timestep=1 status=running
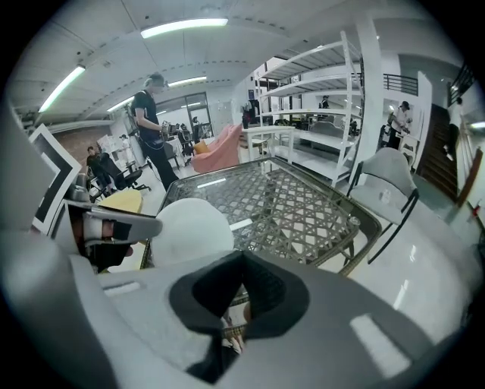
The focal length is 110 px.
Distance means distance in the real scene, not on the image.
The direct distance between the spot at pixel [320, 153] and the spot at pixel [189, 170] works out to 10.0 feet.
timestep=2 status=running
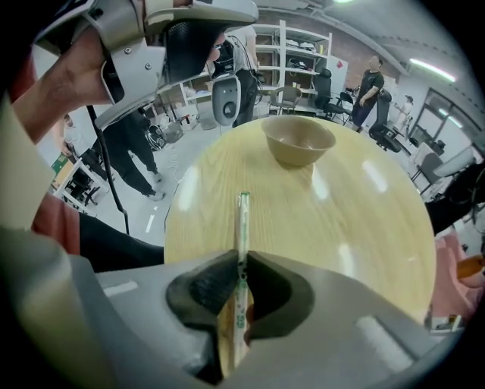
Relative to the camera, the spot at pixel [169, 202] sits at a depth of 3.6 feet.
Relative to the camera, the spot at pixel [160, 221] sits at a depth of 3.2 feet.
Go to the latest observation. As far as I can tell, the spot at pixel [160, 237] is 2.9 feet from the camera.
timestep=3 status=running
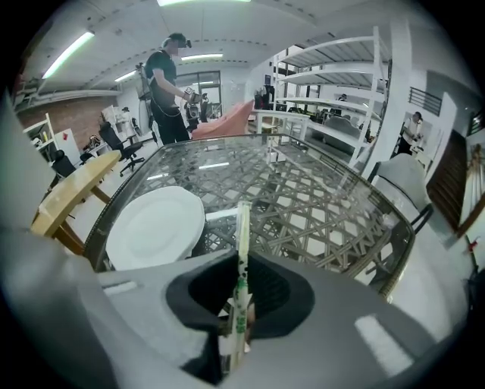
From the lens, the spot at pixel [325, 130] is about 4.2 feet away.
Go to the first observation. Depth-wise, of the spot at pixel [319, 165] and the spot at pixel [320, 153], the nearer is the spot at pixel [319, 165].
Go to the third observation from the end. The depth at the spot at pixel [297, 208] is 1.1 feet.
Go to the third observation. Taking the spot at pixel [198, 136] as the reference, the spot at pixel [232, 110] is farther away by 1.0 feet.
